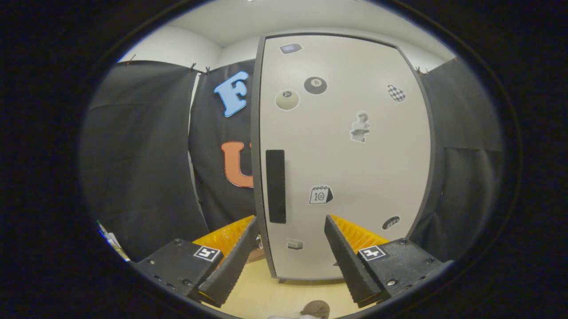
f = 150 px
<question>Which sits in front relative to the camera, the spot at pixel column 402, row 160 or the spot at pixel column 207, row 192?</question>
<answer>The spot at pixel column 402, row 160 is closer to the camera.</answer>
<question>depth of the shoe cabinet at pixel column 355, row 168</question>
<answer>It's about 233 mm away.</answer>
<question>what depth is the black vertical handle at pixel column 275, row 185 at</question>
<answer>The camera is 256 mm from the black vertical handle at pixel column 275, row 185.</answer>
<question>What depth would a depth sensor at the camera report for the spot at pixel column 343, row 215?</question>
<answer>251 mm, roughly.</answer>
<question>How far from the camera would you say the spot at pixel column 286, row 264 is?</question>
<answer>The depth is 303 mm.</answer>
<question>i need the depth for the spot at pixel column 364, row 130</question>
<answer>Somewhere near 220 mm.</answer>
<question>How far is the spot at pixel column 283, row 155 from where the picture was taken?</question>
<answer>About 246 mm.</answer>
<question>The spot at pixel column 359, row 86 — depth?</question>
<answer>I'd say 207 mm.</answer>
